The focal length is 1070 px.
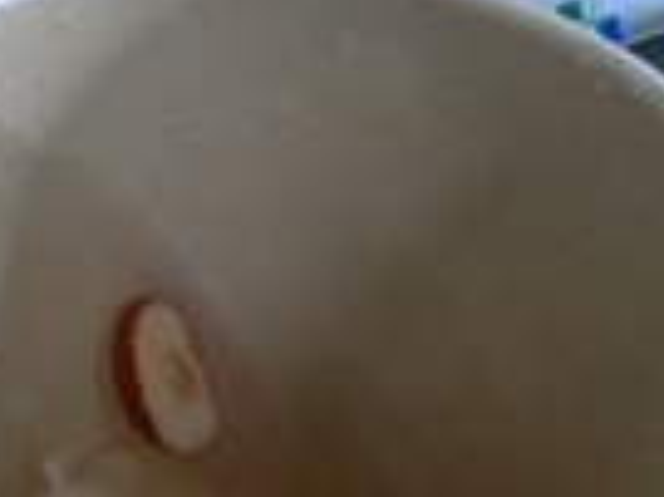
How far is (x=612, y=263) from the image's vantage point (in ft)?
0.32

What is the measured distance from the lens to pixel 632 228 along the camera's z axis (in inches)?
3.72

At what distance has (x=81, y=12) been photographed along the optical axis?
0.290ft

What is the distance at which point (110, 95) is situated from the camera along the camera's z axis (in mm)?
94

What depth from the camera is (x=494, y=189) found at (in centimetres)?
10.1

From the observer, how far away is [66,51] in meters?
0.09

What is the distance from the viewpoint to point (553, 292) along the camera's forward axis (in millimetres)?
100

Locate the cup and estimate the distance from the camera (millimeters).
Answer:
(582, 366), 99 millimeters

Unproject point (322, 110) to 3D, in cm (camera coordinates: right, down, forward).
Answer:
(-0.1, -1.3, 10.2)

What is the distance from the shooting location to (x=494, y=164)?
0.329ft

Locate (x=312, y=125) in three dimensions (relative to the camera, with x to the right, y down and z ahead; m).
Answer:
(-0.002, -0.011, 0.103)
